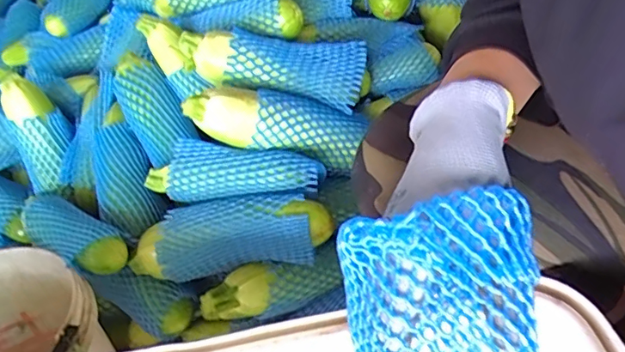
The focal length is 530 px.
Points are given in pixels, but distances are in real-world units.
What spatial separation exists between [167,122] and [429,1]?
42.6cm

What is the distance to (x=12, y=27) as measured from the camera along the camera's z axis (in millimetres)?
1179

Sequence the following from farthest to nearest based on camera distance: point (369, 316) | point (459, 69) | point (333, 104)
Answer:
point (333, 104) > point (459, 69) > point (369, 316)

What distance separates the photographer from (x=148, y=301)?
0.578m

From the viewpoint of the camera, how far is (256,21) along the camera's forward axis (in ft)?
2.173

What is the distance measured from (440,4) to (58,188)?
1.968 feet

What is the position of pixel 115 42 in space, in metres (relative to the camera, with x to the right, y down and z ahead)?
(-0.298, -0.202, 0.803)

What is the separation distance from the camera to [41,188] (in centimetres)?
72.5

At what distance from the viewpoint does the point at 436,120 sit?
1.076 ft

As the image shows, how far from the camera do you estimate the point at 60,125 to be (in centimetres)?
71.6

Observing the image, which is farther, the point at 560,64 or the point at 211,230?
the point at 211,230

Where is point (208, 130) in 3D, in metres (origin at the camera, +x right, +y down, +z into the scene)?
(-0.114, -0.049, 0.579)

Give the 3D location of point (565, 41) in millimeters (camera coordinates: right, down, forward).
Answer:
(124, -66, 258)

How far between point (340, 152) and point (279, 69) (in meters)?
0.120

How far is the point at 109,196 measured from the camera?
0.619 m

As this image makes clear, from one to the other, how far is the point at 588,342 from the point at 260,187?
1.099 ft

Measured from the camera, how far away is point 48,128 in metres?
0.708

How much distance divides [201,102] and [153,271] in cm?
19.4

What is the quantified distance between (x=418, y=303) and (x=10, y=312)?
58.5 cm

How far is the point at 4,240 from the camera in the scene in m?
0.705

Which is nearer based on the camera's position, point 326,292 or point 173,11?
point 326,292

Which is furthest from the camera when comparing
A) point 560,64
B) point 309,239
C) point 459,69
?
point 309,239

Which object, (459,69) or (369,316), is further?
(459,69)
